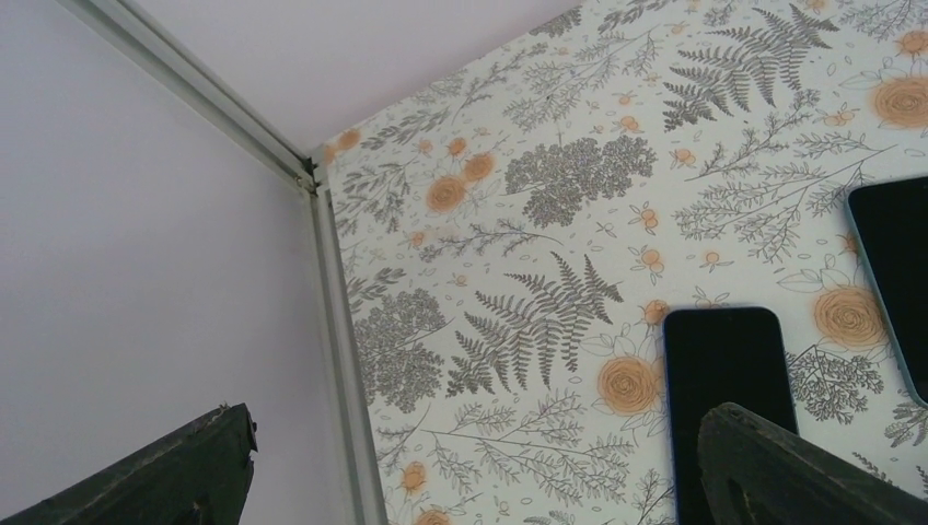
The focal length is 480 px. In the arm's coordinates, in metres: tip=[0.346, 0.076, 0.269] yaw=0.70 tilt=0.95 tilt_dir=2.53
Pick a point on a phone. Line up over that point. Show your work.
Phone: pixel (723, 341)
Going straight down, the gripper lands at: (612, 478)
Gap right in the picture ≈ 0.084 m
Gap up in the picture ≈ 0.081 m
Picture right, in the arm's axes = (cos(yaw), sin(yaw)) = (cos(0.70), sin(0.70)) = (0.765, 0.644)
Picture up, in the arm's axes = (-sin(yaw), cos(yaw)) = (-0.644, 0.765)
Move = gap right × picture right + gap up × picture up = 0.084 × (0.765, 0.644) + 0.081 × (-0.644, 0.765) = (0.012, 0.116) m
Target = tip + move = (0.346, 0.076) + (0.012, 0.116) = (0.358, 0.192) m
Distance to move = √(0.012² + 0.116²) = 0.117 m
Lined up to begin with (within 0.02 m)? 0.117 ≥ 0.02, so no
